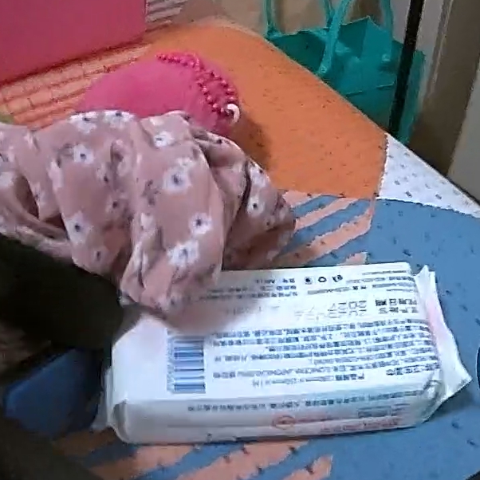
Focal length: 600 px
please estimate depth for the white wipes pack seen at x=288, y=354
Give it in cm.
12.8 cm
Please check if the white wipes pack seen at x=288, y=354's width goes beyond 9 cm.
No
